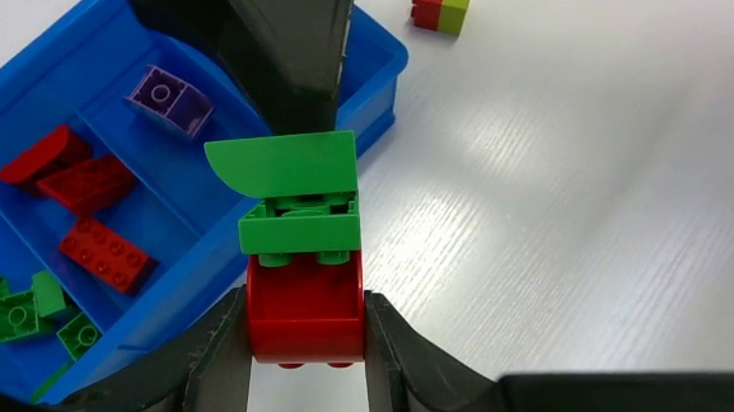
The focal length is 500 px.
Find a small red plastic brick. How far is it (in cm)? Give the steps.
Pixel: (99, 249)
Edges: (70, 230), (145, 280)
Size in the image = √((145 - 70)² + (280 - 230)²) = 90 px
Actual size ≈ 6.6 cm
Depth = focal length × actual size / size in the image = 500 × 6.6 / 90 = 36.7 cm
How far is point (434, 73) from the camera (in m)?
0.395
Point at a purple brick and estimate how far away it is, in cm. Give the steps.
Pixel: (164, 97)
Edges: (140, 82), (205, 121)
Size in the image = √((205 - 140)² + (121 - 82)²) = 76 px
Actual size ≈ 5.3 cm
Depth = focal length × actual size / size in the image = 500 × 5.3 / 76 = 34.9 cm
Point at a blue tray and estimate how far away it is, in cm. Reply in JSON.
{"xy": [74, 75], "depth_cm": 36.0}
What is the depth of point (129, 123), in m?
0.400
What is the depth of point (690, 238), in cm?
34.6
